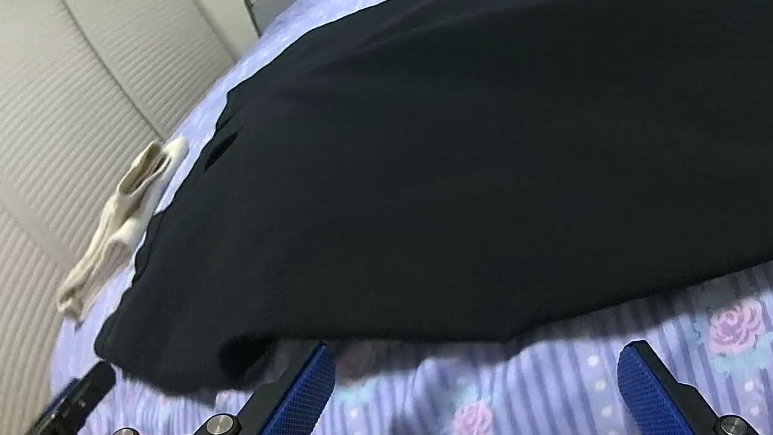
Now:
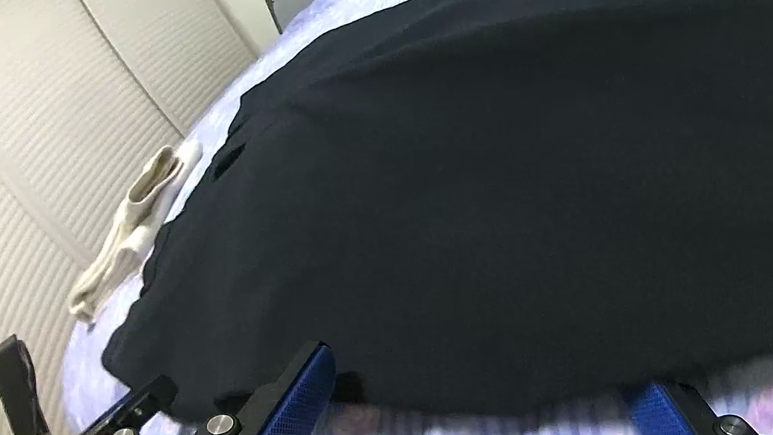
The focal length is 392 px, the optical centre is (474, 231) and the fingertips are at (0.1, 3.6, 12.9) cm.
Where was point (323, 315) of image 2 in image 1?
[320, 273]
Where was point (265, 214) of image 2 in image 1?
[258, 185]
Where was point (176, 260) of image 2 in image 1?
[168, 245]
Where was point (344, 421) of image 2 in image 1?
[341, 365]
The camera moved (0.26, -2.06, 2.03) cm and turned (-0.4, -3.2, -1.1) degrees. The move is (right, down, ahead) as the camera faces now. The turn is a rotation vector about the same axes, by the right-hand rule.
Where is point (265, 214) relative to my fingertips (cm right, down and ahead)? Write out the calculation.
Match in image 1: (258, 185)
Lens distortion: too large to triangulate
Depth ~ 20.3 cm
Right of the camera ~ -12.1 cm
Down from the camera ~ -1.0 cm
Offset = (right, down, depth) - fingertips = (-12.1, -1.0, 20.3) - (0.1, 3.6, 12.9) = (-12.2, -4.6, 7.4) cm
Would closing now pinch that exact spot? no
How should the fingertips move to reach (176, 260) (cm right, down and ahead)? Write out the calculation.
Match in image 1: (168, 245)
Lens distortion: significant, but it mostly cancels in the depth
Corrected for the turn = (168, 245) rotated by (0.4, 3.2, 1.1) degrees = (202, 236)
Parallax in x = 202 - 176 = 26 px
Pixels from centre = 202 - 474 = -272 px
Depth = (focal length * move right - pixels from centre * move ahead) / parallax = (392 * 0.26 - (-272) * 2.03) / 26 = (101.92 - (-552.16)) / 26 = 654.08 / 26 = 25.2 cm
Right of the camera ~ -24.5 cm
Down from the camera ~ 2.4 cm
Offset = (right, down, depth) - fingertips = (-24.5, 2.4, 25.2) - (0.1, 3.6, 12.9) = (-24.6, -1.2, 12.3) cm
Would closing now pinch that exact spot? no
